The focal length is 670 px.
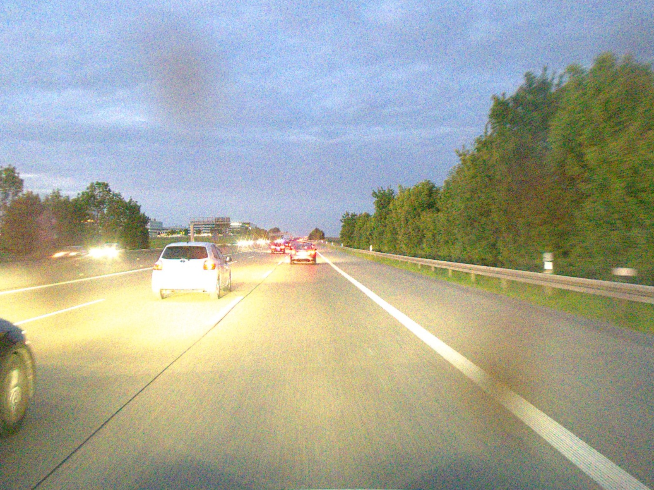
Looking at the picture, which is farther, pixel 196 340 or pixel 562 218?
pixel 562 218

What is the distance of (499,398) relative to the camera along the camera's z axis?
673 cm

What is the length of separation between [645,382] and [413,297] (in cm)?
1185

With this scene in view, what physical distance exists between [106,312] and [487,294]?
11440 mm

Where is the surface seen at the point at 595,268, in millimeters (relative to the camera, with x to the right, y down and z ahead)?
(8436, 707, 21103)

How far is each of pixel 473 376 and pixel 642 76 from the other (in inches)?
643

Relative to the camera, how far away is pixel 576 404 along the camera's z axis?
6522mm

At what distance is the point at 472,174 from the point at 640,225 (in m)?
14.3

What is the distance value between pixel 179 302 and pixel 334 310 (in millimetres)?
4261

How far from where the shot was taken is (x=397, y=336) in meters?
11.3

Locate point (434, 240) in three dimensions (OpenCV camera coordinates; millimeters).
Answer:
(7700, -329, 47796)

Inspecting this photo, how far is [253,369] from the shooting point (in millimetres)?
8221

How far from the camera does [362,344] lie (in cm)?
1037

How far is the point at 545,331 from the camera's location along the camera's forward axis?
1190cm

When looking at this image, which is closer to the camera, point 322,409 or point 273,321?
point 322,409

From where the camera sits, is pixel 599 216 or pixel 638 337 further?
pixel 599 216

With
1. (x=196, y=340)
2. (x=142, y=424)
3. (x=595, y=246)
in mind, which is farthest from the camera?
(x=595, y=246)

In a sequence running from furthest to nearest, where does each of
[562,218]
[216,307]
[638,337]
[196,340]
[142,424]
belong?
[562,218] → [216,307] → [638,337] → [196,340] → [142,424]

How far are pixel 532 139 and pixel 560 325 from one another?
20.2 meters

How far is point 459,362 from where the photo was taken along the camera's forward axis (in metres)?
8.74

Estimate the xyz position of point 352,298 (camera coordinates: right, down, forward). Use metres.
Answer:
(0.74, 1.45, 18.97)

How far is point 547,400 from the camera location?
6636 millimetres

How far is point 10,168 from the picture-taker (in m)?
71.6
